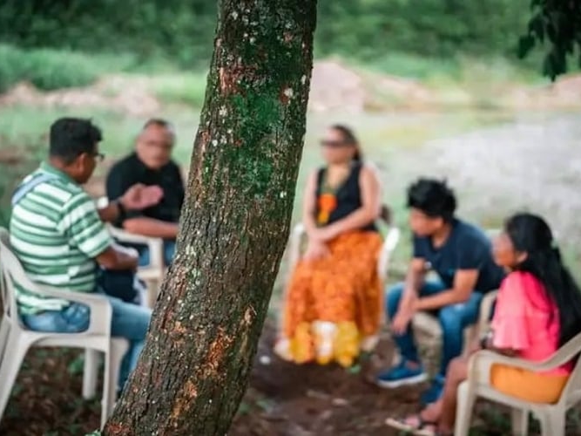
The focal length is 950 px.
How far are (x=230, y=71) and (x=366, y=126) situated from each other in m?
3.97

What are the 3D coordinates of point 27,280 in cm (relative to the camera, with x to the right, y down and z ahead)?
(-96, 23, 349)

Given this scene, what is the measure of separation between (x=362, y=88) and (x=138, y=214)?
7.49 feet

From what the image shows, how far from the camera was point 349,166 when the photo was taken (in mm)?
4830

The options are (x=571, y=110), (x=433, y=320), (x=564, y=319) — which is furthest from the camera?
(x=571, y=110)

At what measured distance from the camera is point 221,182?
2366 mm

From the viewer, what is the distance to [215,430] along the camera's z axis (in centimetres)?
247

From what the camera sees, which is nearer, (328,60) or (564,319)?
(564,319)

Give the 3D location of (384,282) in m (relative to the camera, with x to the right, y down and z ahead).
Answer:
(0.48, 0.33, 4.79)

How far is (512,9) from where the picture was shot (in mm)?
5886

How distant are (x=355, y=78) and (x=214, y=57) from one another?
3.94 metres

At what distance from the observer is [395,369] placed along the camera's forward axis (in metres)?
4.59

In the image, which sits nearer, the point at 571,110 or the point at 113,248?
the point at 113,248

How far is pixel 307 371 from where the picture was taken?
4.68 m

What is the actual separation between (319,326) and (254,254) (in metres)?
2.40

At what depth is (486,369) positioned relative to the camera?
11.6 ft

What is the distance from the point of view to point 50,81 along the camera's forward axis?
6.23 meters

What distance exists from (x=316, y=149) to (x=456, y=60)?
108 cm

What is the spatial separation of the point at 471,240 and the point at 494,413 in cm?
79

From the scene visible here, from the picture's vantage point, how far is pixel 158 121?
15.1ft

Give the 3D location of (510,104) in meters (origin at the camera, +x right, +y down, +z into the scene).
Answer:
(1.40, -0.72, 5.98)

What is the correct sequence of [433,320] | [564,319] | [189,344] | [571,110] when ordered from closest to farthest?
[189,344] < [564,319] < [433,320] < [571,110]

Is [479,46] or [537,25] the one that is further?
[479,46]
